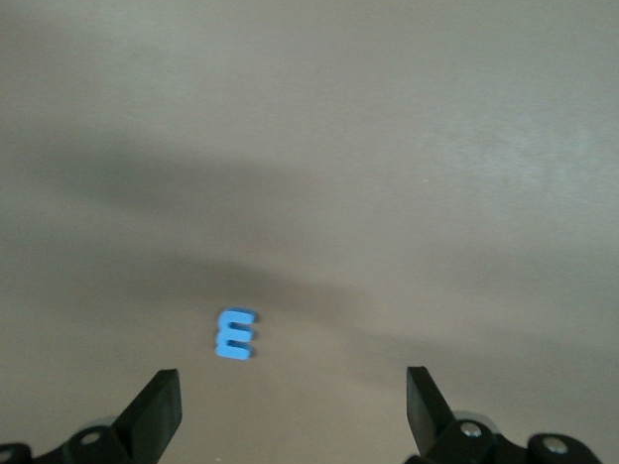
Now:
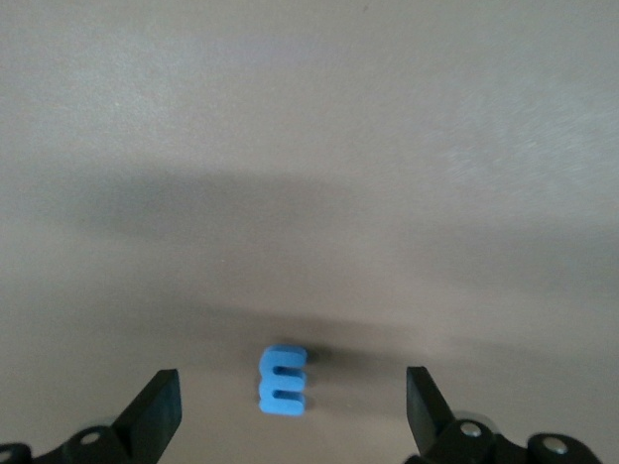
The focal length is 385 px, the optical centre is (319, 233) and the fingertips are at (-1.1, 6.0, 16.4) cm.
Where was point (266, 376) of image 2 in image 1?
[224, 329]
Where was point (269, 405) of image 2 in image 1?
[223, 350]
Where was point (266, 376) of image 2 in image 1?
[224, 329]
